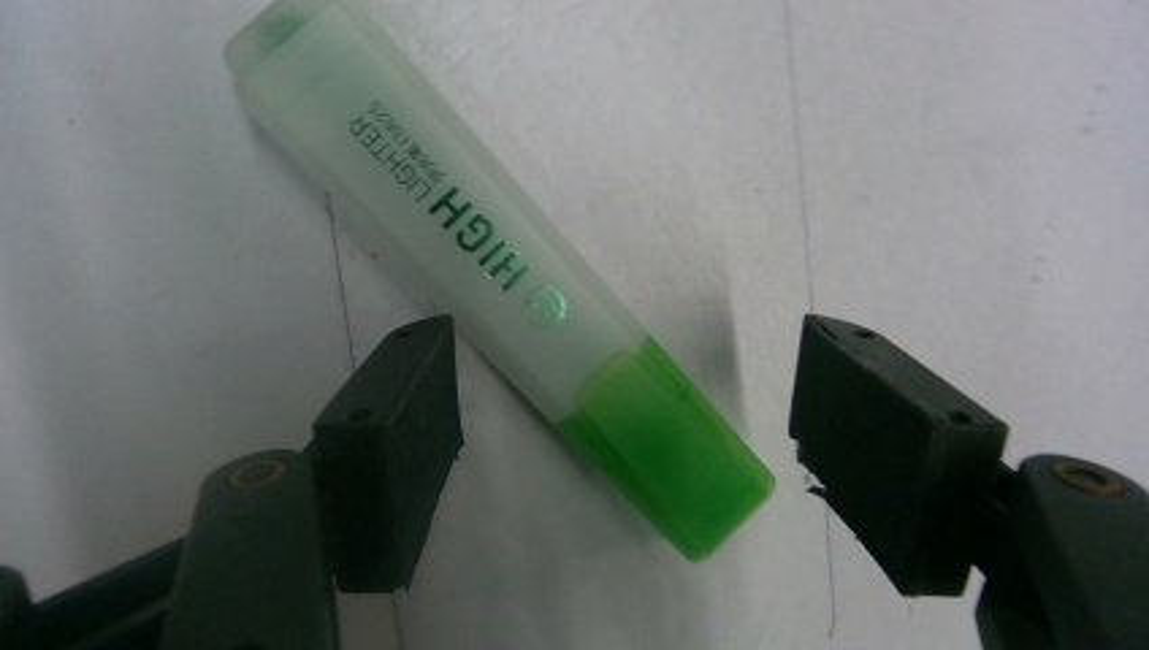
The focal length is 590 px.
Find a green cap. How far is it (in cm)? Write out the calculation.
Pixel: (649, 429)
Edge pixels: (595, 374), (741, 519)
Size in pixels = sqrt((741 - 595)^2 + (519 - 374)^2) = 206 px
True size: about 3.9 cm
Distance from the camera = focal length * true size / size in pixels = 590 * 3.9 / 206 = 11.2 cm
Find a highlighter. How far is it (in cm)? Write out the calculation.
Pixel: (340, 101)
Edge pixels: (453, 312), (546, 222)
Size in pixels = sqrt((546 - 453)^2 + (312 - 222)^2) = 129 px
True size: about 2.2 cm
Distance from the camera = focal length * true size / size in pixels = 590 * 2.2 / 129 = 10.1 cm
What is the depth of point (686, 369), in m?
0.125
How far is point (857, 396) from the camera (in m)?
0.081
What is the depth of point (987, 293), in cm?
13.4
